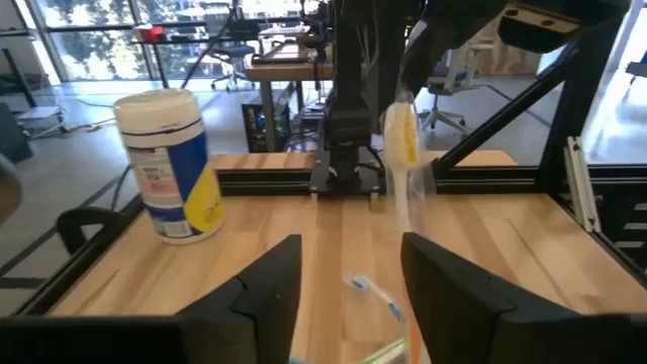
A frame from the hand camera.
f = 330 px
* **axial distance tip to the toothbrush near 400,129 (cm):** 5.5
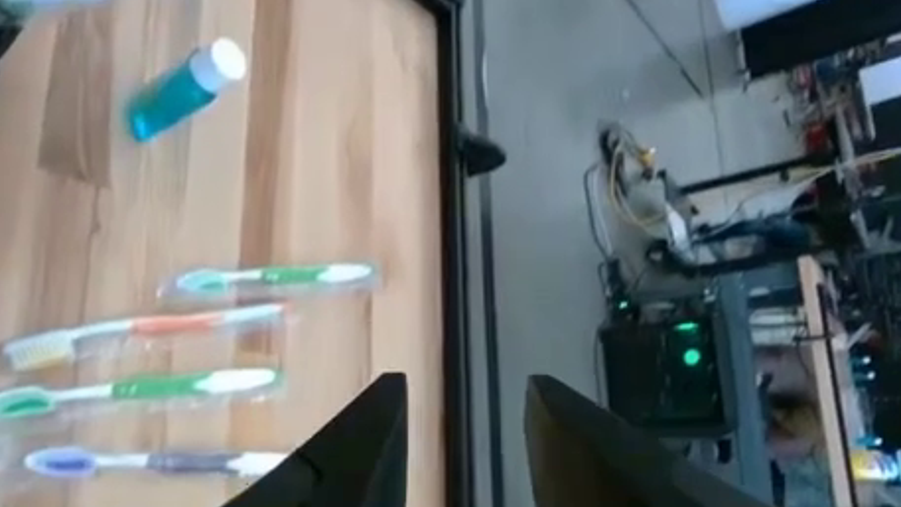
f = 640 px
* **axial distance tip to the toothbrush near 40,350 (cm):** 19.4
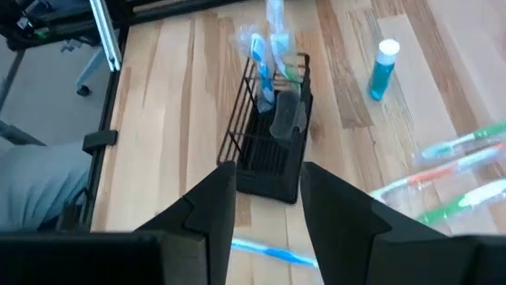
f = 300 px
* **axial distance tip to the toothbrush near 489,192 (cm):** 17.8
